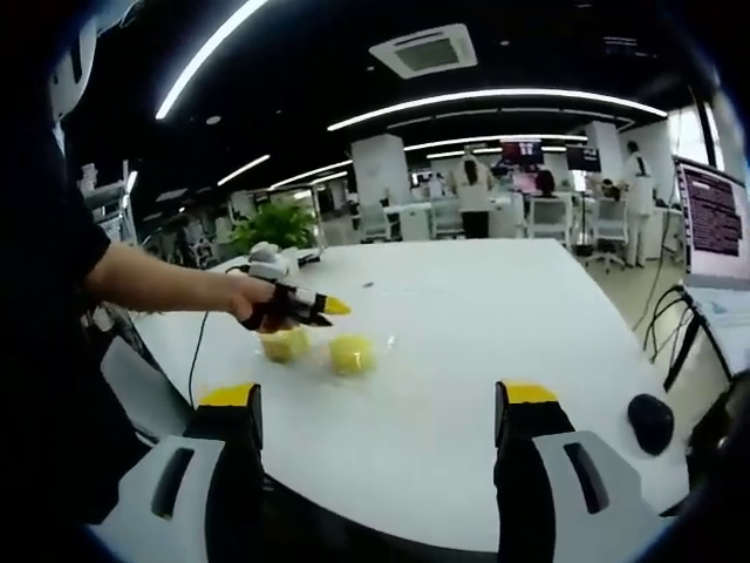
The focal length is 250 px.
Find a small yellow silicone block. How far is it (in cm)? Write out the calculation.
Position in the image: (353, 354)
Edge pixels: (332, 358), (373, 349)
Apparent size = √((373 − 332)² + (358 − 349)²) = 42 px
Actual size ≈ 7.0 cm
Depth = focal length × actual size / apparent size = 250 × 7.0 / 42 = 41.7 cm
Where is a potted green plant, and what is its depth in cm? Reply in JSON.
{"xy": [285, 225], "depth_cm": 91.9}
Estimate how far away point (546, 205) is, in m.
1.905
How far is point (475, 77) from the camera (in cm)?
255.7
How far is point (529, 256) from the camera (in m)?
0.767
